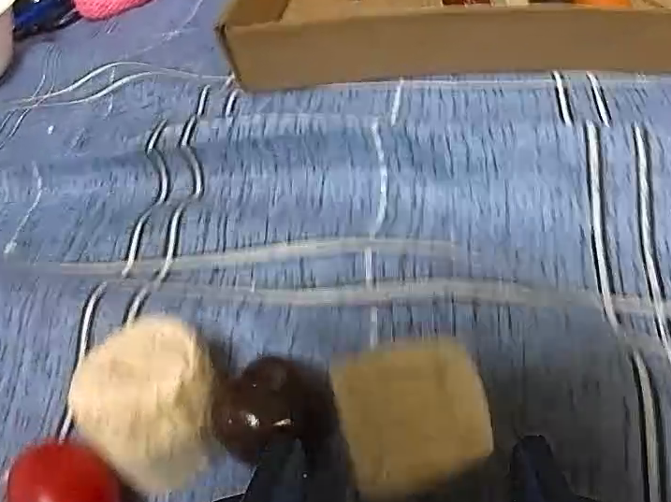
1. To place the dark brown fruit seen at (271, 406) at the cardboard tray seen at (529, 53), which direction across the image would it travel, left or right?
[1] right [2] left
[1] right
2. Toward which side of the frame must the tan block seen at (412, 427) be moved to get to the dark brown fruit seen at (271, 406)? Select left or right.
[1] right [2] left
[2] left
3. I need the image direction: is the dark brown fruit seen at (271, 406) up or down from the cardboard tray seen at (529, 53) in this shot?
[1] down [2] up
[1] down
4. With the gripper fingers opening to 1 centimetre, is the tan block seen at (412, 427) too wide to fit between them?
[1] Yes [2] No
[1] Yes
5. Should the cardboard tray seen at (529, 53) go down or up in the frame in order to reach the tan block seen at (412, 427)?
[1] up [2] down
[2] down
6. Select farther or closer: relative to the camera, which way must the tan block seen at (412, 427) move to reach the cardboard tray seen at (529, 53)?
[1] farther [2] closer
[1] farther
